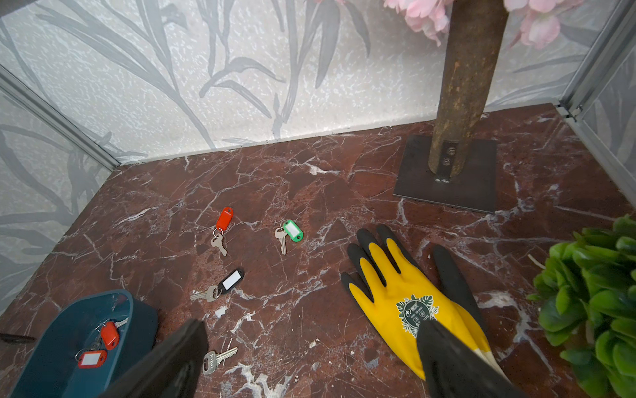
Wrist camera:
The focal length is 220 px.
In a horizontally flipped copy of this photo, is the yellow glove to the right or left of the red-tagged key at (224, 220)? left
Moving the center of a region of interest from the red-tagged key at (224, 220) over to the yellow glove, is the horizontal move to the left or right? right
To drag a selection box from the center of the yellow glove to the center of the red-tagged key at (224, 220) in top-origin pixel coordinates, would the y displacement be negative or positive? negative
